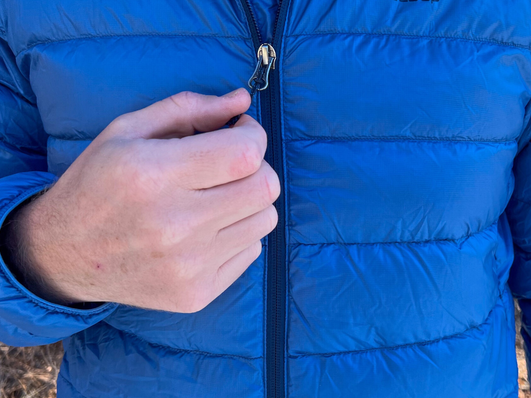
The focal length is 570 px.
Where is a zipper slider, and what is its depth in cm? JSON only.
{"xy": [259, 74], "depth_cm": 32.4}
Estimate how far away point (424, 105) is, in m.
0.34
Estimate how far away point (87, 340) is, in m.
0.38
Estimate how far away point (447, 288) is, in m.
0.35
